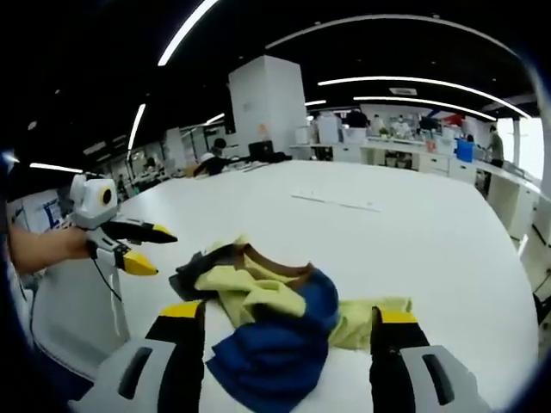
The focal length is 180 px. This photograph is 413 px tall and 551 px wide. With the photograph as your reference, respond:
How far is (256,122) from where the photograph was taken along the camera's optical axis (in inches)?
114.00

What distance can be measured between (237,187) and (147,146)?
5.423 meters

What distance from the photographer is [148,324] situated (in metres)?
0.196

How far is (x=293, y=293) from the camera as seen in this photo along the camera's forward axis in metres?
0.190

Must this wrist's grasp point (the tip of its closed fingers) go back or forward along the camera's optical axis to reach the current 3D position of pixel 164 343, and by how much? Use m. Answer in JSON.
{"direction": "back", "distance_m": 0.073}

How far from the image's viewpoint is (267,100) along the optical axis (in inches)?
100.22

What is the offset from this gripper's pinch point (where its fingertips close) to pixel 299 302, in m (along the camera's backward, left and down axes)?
(-0.053, -0.004, 0.029)

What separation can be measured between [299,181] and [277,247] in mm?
479

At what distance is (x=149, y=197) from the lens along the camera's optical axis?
105.4 cm

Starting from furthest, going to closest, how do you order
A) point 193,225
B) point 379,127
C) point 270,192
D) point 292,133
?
1. point 379,127
2. point 292,133
3. point 270,192
4. point 193,225

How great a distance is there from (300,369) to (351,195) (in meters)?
0.520

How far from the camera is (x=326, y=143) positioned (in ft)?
7.908

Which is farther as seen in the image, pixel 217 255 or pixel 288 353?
pixel 217 255

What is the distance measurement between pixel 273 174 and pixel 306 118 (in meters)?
2.986

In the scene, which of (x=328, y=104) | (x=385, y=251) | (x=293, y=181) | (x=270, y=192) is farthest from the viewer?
(x=328, y=104)

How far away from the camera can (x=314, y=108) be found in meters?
5.354

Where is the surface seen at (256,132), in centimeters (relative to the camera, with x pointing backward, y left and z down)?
(-299.2, 51.7, -161.6)

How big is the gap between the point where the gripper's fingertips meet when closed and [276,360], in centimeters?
8.0

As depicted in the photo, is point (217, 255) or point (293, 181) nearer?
point (217, 255)

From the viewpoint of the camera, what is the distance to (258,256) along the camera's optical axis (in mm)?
300

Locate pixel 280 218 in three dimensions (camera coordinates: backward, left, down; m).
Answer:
(-0.472, 0.012, -0.009)

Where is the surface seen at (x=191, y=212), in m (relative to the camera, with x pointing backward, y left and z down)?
(-0.614, 0.345, -0.038)

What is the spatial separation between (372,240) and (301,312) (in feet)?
0.773

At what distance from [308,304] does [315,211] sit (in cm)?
33.0

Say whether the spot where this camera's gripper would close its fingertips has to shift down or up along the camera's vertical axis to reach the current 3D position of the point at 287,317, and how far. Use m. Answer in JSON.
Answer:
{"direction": "down", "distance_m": 0.042}

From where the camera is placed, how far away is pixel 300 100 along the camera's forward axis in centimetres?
301.4

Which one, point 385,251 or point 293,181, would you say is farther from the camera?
point 293,181
